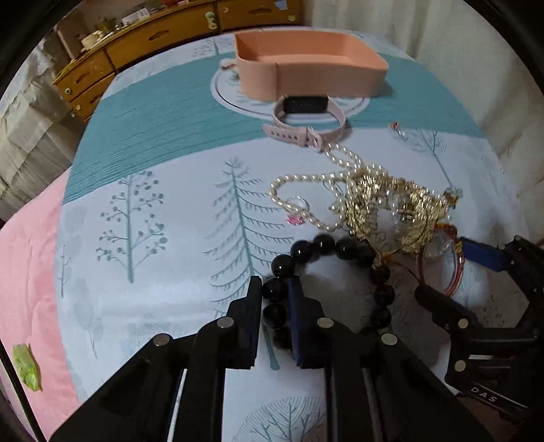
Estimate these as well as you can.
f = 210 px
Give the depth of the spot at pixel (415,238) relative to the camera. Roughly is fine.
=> approximately 12 cm
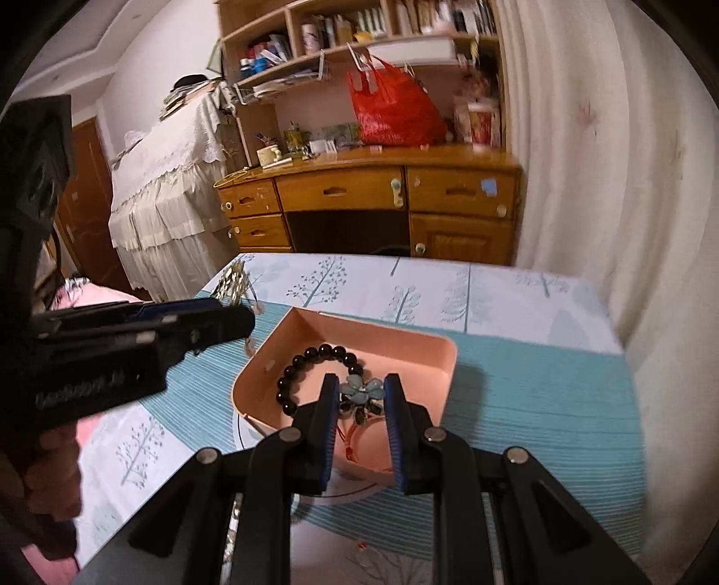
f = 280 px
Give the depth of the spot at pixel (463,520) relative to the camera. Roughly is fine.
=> approximately 4 cm
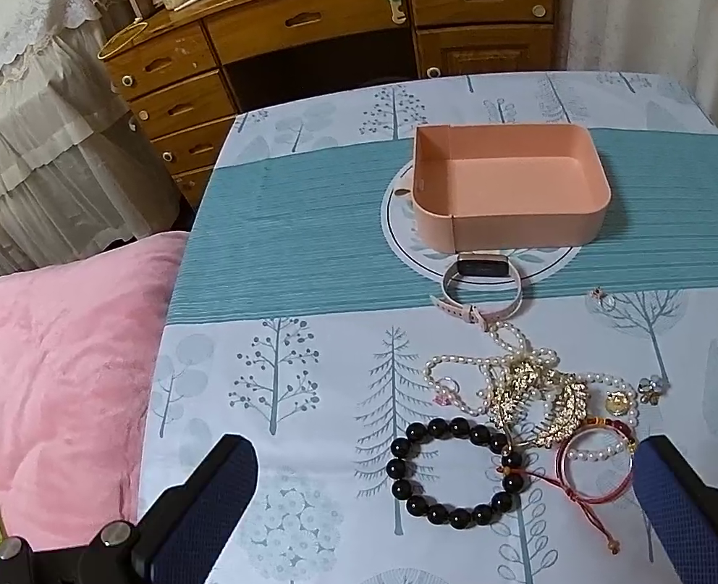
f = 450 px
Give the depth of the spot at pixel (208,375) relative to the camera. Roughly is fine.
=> approximately 38 cm
